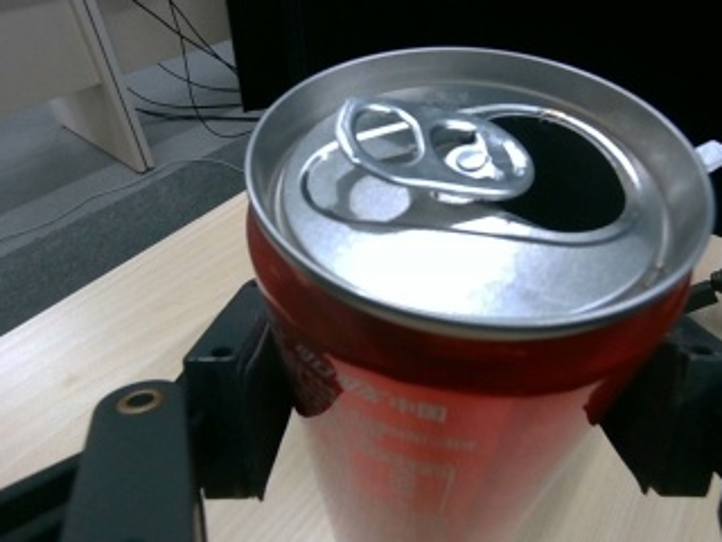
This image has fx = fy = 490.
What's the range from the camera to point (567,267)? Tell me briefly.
Roughly 0.064 m.

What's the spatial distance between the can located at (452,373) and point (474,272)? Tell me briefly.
About 0.014 m apart.

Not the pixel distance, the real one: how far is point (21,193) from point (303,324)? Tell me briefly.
Somewhere around 2.106 m.

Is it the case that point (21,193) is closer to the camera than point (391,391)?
nope

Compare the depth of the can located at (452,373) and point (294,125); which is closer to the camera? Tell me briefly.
Closer: the can located at (452,373)

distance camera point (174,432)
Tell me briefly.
Approximately 0.064 m.

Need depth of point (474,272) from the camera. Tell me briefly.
That's 0.063 m.

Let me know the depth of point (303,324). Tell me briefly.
0.063 m, roughly.

